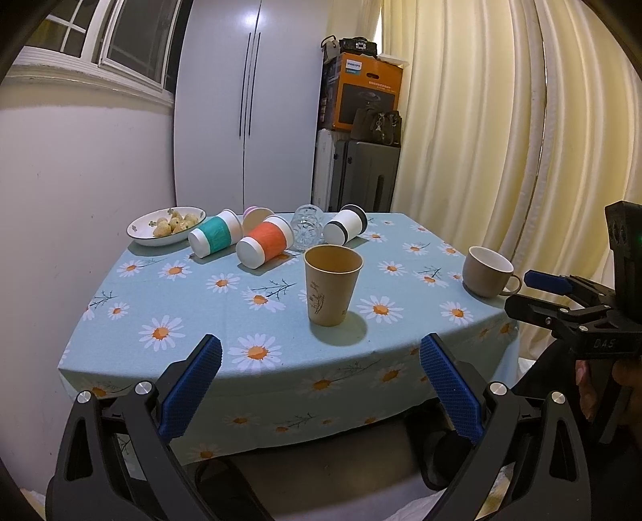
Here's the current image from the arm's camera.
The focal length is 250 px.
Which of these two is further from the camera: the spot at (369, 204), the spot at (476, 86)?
spot at (369, 204)
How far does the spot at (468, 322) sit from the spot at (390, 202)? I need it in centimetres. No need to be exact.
122
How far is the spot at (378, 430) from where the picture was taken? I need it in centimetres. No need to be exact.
55
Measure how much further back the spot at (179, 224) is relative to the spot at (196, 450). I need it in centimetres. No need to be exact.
21
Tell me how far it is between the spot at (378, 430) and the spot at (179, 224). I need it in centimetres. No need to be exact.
72
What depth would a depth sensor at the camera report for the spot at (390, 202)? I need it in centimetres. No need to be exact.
144
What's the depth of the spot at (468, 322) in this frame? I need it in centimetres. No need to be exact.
33
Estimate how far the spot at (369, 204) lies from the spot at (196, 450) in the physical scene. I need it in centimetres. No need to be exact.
140
